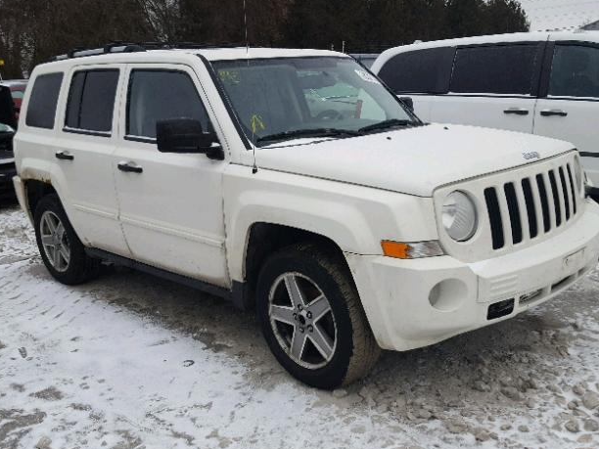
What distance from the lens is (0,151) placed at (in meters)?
9.38

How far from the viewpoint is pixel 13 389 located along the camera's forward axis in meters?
3.84

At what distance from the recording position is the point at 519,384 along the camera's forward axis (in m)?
3.51

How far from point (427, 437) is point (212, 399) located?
1173 mm

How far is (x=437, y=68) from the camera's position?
24.7 ft

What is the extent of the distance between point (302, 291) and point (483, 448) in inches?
47.0

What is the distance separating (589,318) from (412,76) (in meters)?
4.19

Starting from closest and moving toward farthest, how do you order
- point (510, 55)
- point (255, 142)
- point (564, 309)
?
point (255, 142) < point (564, 309) < point (510, 55)

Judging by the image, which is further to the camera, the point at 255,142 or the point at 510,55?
the point at 510,55

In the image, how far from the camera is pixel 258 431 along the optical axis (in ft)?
10.7

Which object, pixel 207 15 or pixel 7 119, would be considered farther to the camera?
pixel 207 15

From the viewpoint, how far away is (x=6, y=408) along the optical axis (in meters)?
3.64

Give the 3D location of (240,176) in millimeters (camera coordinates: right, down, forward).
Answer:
(-327, -265, 3683)

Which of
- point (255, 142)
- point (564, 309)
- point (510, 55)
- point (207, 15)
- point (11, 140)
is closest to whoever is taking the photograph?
point (255, 142)

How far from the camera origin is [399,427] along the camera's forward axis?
10.5ft

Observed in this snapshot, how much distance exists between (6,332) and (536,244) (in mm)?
3564

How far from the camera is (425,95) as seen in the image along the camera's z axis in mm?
7556

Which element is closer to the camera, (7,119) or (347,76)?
(347,76)

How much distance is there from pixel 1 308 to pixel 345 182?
330 cm

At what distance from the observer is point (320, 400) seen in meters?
3.52

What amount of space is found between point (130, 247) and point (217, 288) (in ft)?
3.00

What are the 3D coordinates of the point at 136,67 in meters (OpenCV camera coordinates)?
(-1.10, -1.06, 4.51)

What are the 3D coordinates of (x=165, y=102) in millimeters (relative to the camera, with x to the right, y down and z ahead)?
(-859, -787, 4293)
